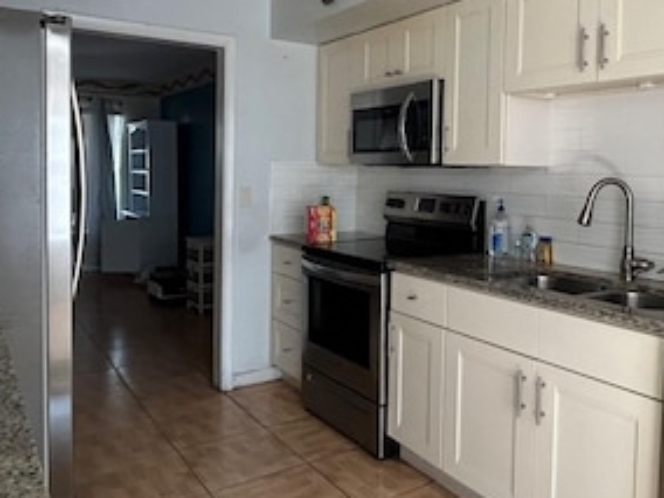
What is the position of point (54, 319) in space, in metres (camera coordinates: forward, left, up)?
(2.07, 0.86, -0.21)

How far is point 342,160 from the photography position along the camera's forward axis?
3577 mm

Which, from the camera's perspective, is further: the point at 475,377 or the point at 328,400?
the point at 328,400

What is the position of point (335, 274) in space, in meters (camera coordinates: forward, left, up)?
(3.04, -0.03, -0.11)

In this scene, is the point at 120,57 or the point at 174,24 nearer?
the point at 174,24

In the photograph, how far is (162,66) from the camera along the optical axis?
19.9 feet

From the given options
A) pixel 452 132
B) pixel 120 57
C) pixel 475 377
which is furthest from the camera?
pixel 120 57

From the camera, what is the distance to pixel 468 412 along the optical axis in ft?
7.76

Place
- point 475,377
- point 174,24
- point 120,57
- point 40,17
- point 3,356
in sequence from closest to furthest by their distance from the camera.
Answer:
point 3,356, point 40,17, point 475,377, point 174,24, point 120,57

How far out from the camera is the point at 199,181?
666cm

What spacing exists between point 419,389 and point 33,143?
5.51ft

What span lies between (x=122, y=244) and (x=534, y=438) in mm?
6393

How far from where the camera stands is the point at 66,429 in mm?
2149

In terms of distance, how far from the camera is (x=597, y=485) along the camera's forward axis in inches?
74.1

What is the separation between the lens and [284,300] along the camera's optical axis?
3.74 metres

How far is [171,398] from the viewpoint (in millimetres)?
3673

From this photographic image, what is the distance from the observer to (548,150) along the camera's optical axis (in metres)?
2.61

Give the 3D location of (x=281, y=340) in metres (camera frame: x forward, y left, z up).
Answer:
(3.80, 0.28, -0.52)

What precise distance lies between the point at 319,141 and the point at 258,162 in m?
0.40

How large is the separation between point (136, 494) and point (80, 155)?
1.36m

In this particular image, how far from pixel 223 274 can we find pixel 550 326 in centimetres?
217

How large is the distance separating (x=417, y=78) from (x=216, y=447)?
196 cm
